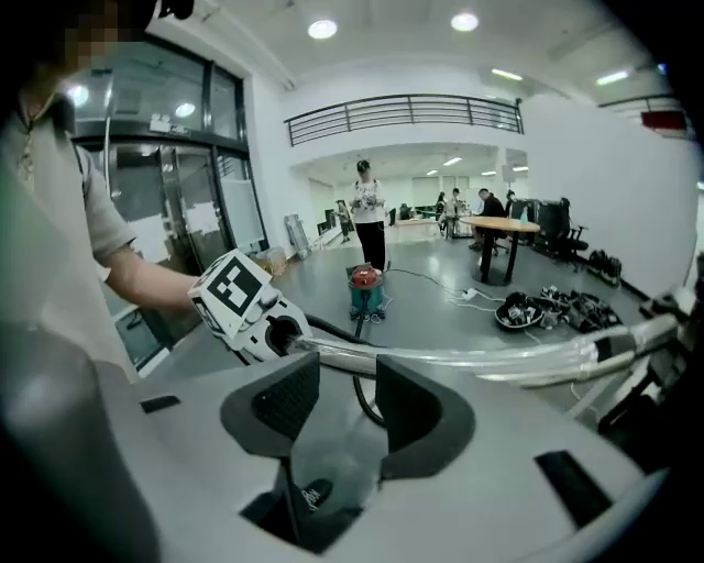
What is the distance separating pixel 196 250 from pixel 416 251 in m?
3.827

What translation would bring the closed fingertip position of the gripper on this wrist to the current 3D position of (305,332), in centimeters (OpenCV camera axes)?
(-6.0, 3.9, 14.9)

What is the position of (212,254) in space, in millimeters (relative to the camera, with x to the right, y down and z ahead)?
(-2080, -323, 2175)

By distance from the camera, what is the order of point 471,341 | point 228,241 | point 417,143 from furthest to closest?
point 417,143
point 228,241
point 471,341

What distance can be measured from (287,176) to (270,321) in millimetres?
4566

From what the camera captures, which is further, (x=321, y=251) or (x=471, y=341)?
(x=321, y=251)

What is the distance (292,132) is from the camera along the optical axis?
3461mm

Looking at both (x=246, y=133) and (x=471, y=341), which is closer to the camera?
(x=471, y=341)

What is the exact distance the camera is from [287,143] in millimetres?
3573

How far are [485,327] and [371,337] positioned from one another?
100.8cm

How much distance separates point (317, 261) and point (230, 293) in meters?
3.605

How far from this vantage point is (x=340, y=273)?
2827 mm

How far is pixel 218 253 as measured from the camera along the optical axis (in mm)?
2278

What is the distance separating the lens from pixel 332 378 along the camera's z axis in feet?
3.413

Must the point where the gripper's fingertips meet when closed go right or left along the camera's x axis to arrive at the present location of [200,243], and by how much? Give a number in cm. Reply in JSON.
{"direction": "left", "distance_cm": 212.3}

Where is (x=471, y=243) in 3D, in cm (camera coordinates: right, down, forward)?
(285.4, -72.9, 326.4)

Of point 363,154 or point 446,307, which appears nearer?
point 446,307

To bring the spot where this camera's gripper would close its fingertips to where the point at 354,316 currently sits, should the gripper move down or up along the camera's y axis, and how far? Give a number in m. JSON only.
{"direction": "down", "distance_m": 0.341}

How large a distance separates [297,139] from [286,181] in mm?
1248

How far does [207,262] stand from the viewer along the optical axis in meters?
2.074

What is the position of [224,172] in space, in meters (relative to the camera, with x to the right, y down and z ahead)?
(-2.251, -1.913, 2.378)

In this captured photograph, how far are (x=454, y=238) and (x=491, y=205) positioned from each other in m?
1.661

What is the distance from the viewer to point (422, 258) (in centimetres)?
282.2

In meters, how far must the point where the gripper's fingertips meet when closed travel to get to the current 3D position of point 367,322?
1.497

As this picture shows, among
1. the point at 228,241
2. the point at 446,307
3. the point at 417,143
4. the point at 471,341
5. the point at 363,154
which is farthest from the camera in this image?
the point at 363,154

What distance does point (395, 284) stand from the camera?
7.035ft

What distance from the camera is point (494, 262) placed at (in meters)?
2.206
